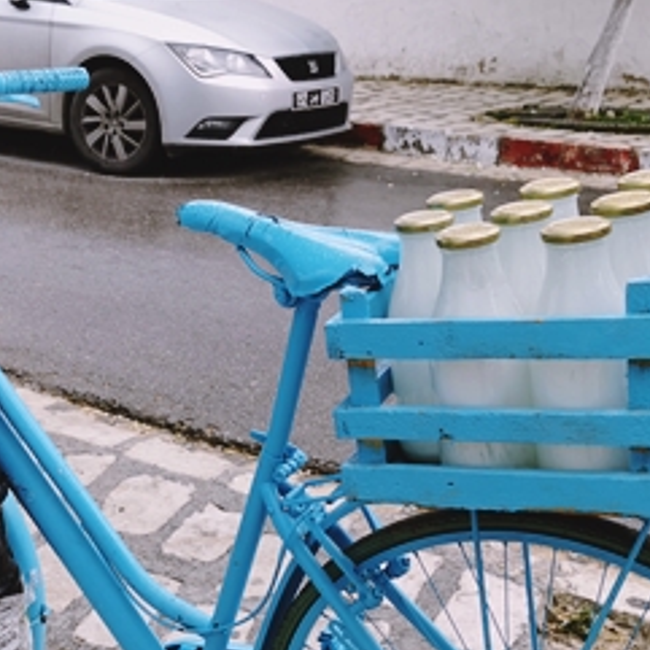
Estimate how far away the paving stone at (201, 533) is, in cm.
360.4
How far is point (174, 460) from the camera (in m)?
4.102
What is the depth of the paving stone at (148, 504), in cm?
379.7
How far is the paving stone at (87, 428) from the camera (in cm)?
437.7
